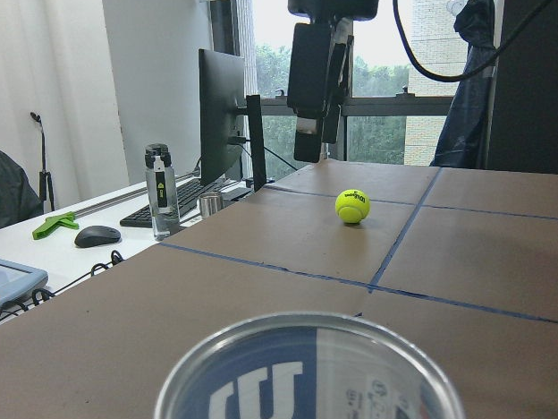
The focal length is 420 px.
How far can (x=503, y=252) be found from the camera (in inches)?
26.42

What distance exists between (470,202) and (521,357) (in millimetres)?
552

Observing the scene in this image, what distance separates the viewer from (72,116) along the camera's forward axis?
7.644 ft

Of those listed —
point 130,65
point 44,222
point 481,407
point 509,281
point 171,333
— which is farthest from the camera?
point 130,65

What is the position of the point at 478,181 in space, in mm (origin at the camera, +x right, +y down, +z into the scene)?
(525, -74, 1093)

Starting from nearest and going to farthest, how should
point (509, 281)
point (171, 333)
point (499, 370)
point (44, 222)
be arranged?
1. point (499, 370)
2. point (171, 333)
3. point (509, 281)
4. point (44, 222)

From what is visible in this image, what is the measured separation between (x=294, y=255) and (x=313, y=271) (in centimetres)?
6.8

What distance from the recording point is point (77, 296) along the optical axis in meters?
0.589

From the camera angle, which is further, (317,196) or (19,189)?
(19,189)

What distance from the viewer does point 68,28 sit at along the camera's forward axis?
217.0 cm

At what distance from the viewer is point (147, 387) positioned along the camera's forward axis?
411 mm

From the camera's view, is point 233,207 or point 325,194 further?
point 325,194

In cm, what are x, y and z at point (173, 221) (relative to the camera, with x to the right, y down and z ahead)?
(-26.3, 3.0, 103.3)

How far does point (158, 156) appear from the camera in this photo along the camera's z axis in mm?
981

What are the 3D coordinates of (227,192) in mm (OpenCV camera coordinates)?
(-170, -55, 1373)

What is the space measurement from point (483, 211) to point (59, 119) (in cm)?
227.6

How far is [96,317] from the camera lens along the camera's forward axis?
21.10 inches

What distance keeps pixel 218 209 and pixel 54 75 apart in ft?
6.038

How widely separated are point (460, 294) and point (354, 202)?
0.949 feet

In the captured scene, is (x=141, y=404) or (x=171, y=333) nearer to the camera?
(x=141, y=404)

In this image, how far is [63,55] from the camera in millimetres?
2230

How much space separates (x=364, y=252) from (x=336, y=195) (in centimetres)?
33.9

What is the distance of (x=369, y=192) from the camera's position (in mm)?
1044
